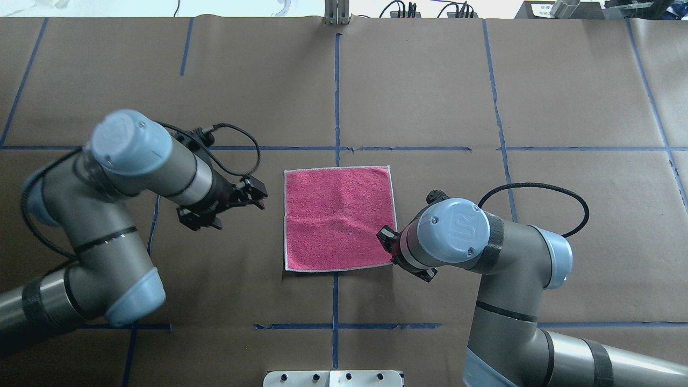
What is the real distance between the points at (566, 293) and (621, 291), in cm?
11.5
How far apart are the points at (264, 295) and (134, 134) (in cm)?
44.9
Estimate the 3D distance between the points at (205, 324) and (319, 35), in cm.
77.1
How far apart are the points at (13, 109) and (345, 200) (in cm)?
85.2
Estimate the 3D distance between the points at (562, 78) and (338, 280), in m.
0.778
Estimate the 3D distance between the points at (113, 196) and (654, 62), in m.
1.273
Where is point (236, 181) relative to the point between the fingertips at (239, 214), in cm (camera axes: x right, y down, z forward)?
-4.6, -6.9, 13.2
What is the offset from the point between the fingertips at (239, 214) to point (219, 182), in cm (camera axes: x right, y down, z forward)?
0.8, -5.9, -14.5
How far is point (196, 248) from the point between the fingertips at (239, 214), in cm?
15.9
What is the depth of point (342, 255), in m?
0.802
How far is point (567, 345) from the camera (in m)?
0.459
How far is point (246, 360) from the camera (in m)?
0.733
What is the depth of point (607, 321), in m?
0.763
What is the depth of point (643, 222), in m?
0.838
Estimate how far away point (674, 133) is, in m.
0.923
